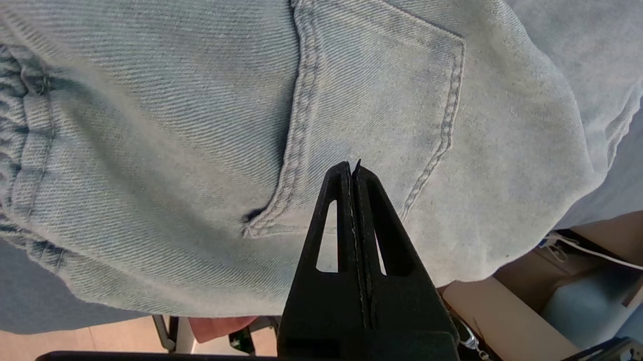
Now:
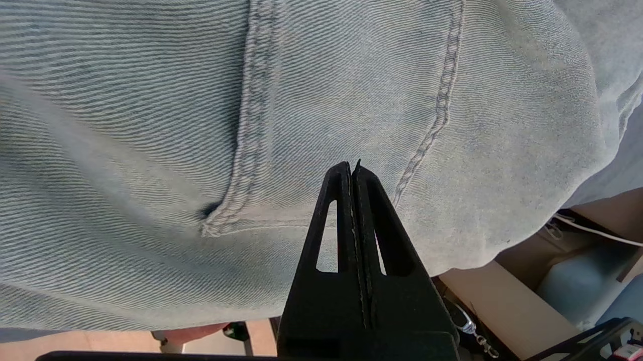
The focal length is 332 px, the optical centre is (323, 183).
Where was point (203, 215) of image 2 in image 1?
[246, 219]
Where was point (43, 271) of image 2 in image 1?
[134, 256]
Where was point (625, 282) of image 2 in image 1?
[631, 307]
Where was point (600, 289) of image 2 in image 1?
[606, 313]
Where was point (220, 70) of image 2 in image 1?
[274, 105]
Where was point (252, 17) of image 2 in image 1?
[302, 66]
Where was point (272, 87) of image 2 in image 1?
[311, 118]
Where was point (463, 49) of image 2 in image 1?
[464, 85]
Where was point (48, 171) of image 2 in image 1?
[141, 179]
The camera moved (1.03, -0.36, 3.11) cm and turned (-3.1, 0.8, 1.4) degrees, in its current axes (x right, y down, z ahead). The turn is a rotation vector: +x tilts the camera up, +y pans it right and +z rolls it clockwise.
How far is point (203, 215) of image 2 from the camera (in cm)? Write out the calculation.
In image 1: (246, 219)
Lens distortion: small
Without the rotation = (246, 219) rotated by (3.1, -0.8, -1.4) degrees = (242, 203)
Shift in x = 242 - 203 = 39 px
Pixels from centre = 242 - 323 = -81 px
Depth = (focal length * move right - pixels from centre * move ahead) / shift = (332 * 1.03 - (-81) * 3.11) / 39 = (341.96 - (-251.91)) / 39 = 593.87 / 39 = 15.2 cm
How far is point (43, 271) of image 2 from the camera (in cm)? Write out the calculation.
In image 1: (134, 256)
Lens distortion: small
Without the rotation = (134, 256) rotated by (3.1, -0.8, -1.4) degrees = (132, 242)
Shift in x = 132 - 43 = 89 px
Pixels from centre = 132 - 323 = -191 px
Depth = (focal length * move right - pixels from centre * move ahead) / shift = (332 * 1.03 - (-191) * 3.11) / 89 = (341.96 - (-594.01)) / 89 = 935.97 / 89 = 10.5 cm
